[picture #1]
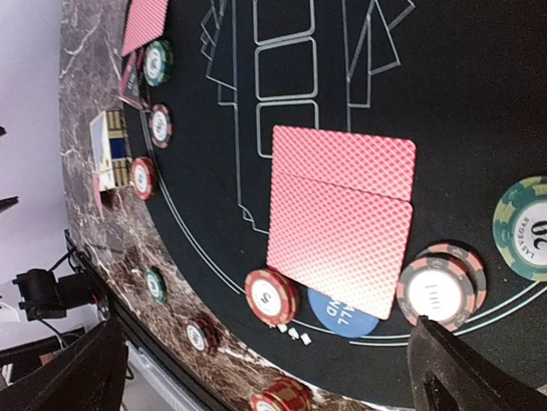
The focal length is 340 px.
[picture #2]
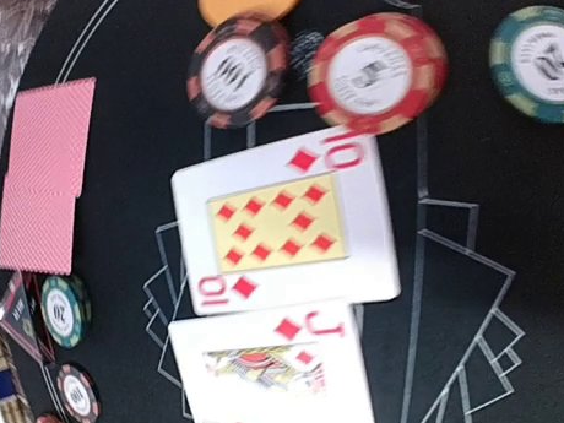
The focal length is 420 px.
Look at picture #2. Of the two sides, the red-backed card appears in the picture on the left.
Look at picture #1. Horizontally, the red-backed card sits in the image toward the right.
